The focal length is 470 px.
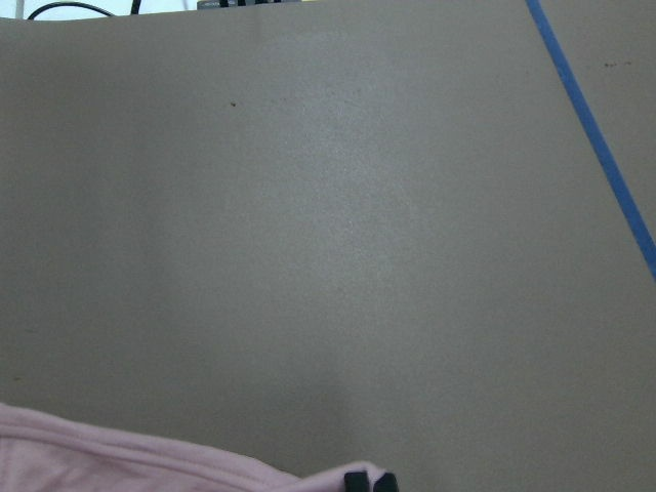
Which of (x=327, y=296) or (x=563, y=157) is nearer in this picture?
(x=327, y=296)

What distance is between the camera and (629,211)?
0.275m

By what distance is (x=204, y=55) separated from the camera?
29.3 cm

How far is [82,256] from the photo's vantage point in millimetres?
236

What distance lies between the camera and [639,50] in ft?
1.072

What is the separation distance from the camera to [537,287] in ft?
0.825

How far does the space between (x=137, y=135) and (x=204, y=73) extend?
57mm

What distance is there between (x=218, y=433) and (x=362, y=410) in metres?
0.065

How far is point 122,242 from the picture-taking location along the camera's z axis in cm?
24.1

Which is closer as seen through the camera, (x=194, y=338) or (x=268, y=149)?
(x=194, y=338)

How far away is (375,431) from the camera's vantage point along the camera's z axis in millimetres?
217

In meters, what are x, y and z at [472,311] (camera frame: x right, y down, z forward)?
(0.073, 0.034, 0.243)

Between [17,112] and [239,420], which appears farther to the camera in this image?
[17,112]

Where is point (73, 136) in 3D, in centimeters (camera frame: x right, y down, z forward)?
(-14.2, -6.0, 26.2)

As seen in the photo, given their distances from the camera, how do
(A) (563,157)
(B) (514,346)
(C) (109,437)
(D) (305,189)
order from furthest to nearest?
(A) (563,157), (D) (305,189), (B) (514,346), (C) (109,437)

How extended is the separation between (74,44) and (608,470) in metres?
0.370

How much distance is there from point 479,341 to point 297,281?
96mm

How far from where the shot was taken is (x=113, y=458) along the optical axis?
20.2cm

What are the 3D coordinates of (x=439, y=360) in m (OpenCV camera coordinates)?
(0.054, 0.057, 0.232)

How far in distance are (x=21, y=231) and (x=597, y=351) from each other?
0.298m

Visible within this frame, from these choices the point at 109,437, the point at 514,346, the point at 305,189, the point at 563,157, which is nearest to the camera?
the point at 109,437

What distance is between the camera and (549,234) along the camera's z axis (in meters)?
0.265

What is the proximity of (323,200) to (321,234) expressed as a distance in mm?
20
